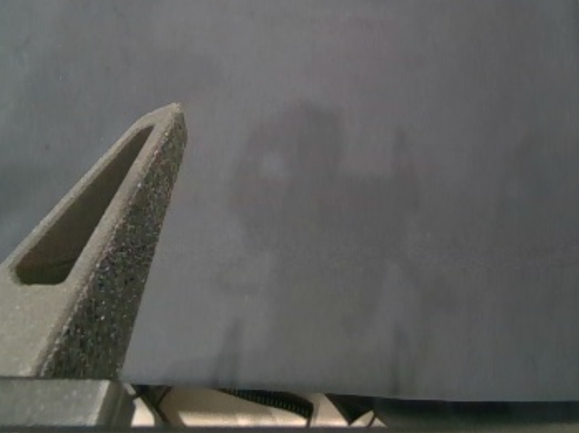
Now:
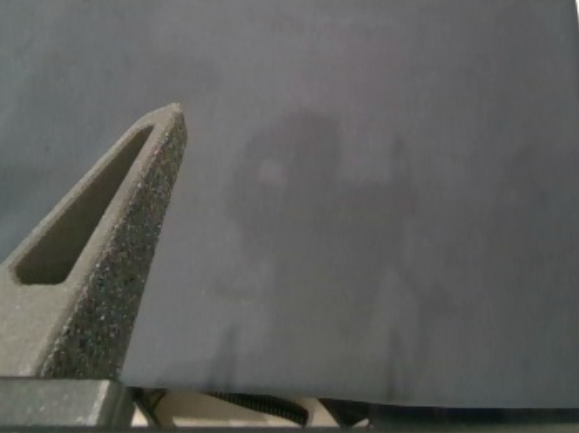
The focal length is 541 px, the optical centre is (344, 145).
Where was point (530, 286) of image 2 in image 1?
[534, 279]
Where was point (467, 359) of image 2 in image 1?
[471, 352]
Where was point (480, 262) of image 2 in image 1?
[483, 256]
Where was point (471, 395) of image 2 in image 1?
[476, 389]
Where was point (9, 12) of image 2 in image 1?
[7, 9]
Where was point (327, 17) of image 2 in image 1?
[327, 10]
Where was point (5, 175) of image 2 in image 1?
[6, 173]
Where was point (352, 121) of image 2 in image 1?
[354, 116]
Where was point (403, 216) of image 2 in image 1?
[406, 210]
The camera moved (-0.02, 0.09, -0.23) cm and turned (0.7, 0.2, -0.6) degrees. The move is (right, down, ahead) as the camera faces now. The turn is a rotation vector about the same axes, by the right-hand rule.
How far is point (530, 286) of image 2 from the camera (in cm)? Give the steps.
Same point in image 1: (534, 279)
Lens distortion: small
Corrected for the turn = (534, 279) rotated by (-0.7, -0.2, 0.6) degrees = (531, 288)
Shift in y = 288 - 286 = 2 px, too small to triangulate
Estimated depth: about 38.0 cm
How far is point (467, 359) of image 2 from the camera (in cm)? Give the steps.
Same point in image 1: (471, 352)
Lens distortion: small
Corrected for the turn = (471, 352) rotated by (-0.7, -0.2, 0.6) degrees = (467, 361)
Shift in y = 361 - 359 = 2 px, too small to triangulate
Estimated depth: about 35.5 cm
